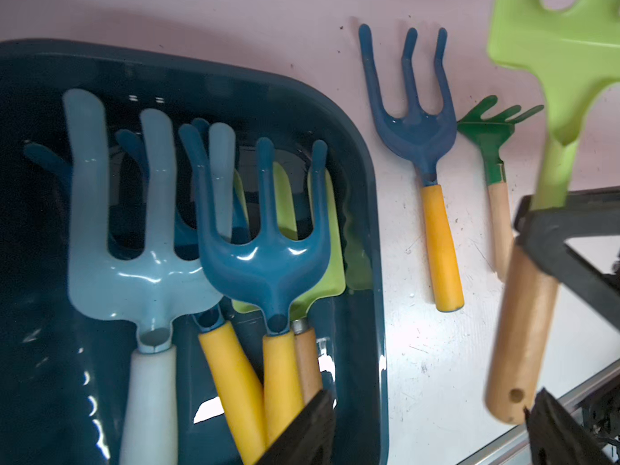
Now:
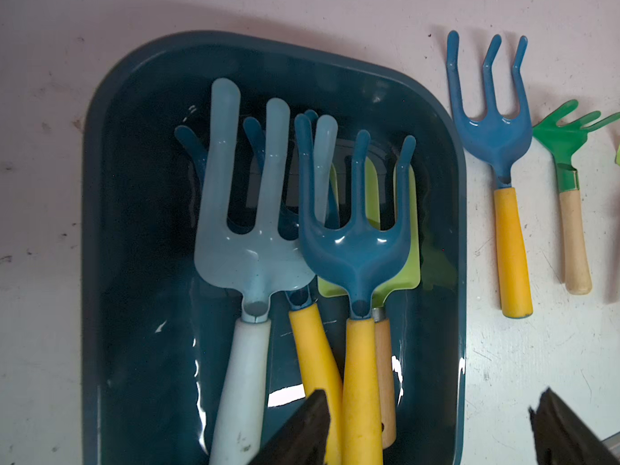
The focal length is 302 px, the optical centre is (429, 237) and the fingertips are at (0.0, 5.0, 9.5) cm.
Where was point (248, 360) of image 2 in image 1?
[150, 392]
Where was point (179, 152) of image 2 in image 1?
[36, 169]
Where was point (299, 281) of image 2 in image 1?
[206, 303]
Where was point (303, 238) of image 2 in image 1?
[205, 257]
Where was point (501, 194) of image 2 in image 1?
[427, 192]
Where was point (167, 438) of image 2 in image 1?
out of view
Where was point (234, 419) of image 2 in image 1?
[139, 456]
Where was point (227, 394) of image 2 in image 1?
[129, 430]
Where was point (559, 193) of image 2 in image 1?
[488, 186]
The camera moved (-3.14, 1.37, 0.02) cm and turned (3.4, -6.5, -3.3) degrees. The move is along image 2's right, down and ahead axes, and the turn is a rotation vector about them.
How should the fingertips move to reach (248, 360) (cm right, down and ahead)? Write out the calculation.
Match in image 1: (150, 392)
Lens distortion: small
With the camera's turn undone = (150, 392) rotated by (-3.4, 6.5, 3.3) degrees = (193, 385)
Disparity in x = 193 - 248 = -55 px
Pixels from centre = 193 - 429 = -236 px
Depth = (focal length · move right - pixels from centre · move ahead) / disparity = (302 · (-3.14) - (-236) · 0.02) / (-55) = (-948.28 - (-4.72)) / (-55) = -943.56 / (-55) = 17.2 cm
Right of the camera ≈ -10.4 cm
Down from the camera ≈ 6.5 cm
From the fingertips = (right, down, depth) - fingertips = (-10.4, 6.5, 17.2) - (0.0, 5.0, 9.5) = (-10.4, 1.5, 7.7) cm
Between the fingers? no
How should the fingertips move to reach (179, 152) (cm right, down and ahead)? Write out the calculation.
Match in image 1: (36, 169)
Lens distortion: small
With the camera's turn undone = (36, 169) rotated by (-3.4, 6.5, 3.3) degrees = (124, 176)
Disparity in x = 124 - 179 = -55 px
Pixels from centre = 124 - 429 = -305 px
Depth = (focal length · move right - pixels from centre · move ahead) / disparity = (302 · (-3.14) - (-305) · 0.02) / (-55) = (-948.28 - (-6.1)) / (-55) = -942.18 / (-55) = 17.1 cm
Right of the camera ≈ -14.2 cm
Down from the camera ≈ -4.5 cm
From the fingertips = (right, down, depth) - fingertips = (-14.2, -4.5, 17.1) - (0.0, 5.0, 9.5) = (-14.2, -9.5, 7.6) cm
Between the fingers? no
